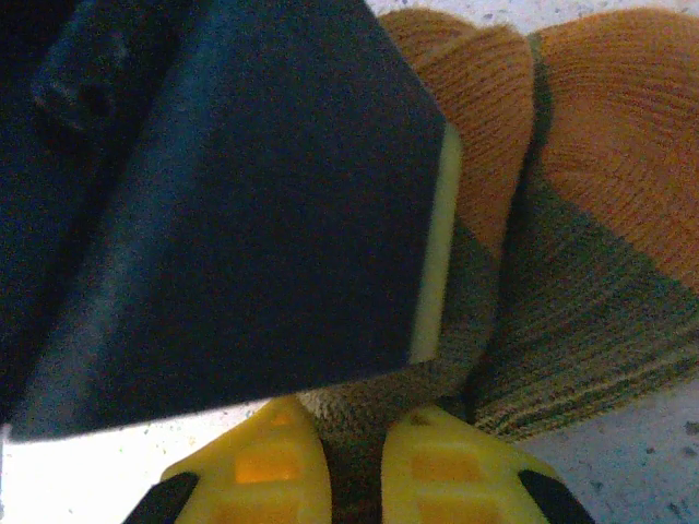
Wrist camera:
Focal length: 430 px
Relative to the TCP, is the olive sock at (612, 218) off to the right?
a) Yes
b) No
a
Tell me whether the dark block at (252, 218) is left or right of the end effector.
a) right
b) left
b
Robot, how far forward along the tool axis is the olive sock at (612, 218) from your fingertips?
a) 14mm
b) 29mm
a
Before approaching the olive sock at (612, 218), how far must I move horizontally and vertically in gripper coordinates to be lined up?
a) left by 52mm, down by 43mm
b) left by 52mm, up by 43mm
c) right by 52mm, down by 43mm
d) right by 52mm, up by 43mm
d
